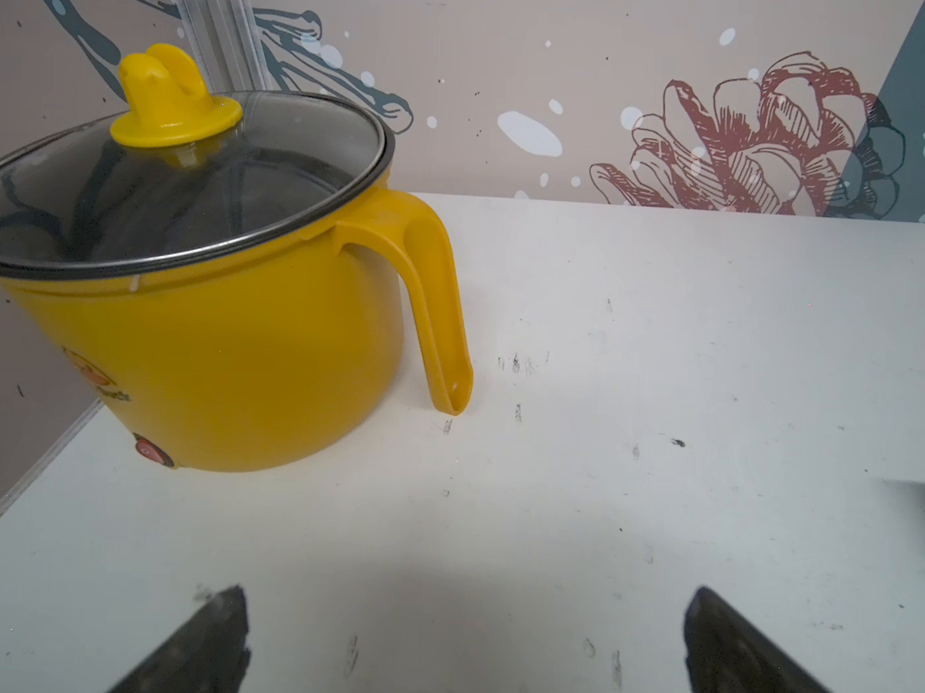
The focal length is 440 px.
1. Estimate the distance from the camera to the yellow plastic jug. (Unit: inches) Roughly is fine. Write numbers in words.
six inches
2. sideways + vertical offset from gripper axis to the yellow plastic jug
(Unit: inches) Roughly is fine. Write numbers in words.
three inches left and two inches up
